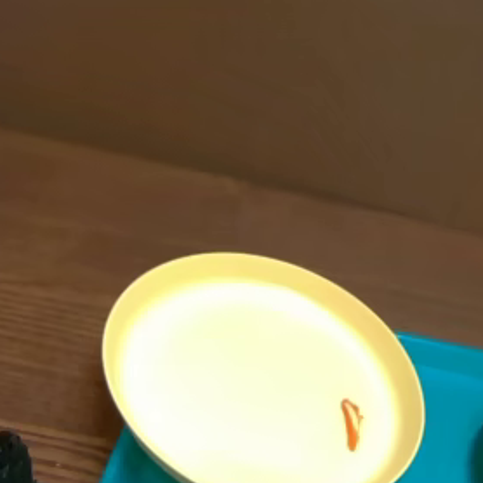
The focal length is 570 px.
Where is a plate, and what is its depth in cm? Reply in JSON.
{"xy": [263, 383], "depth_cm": 33.5}
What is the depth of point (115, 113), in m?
0.588
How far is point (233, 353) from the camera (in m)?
0.344
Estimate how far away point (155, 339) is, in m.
0.325
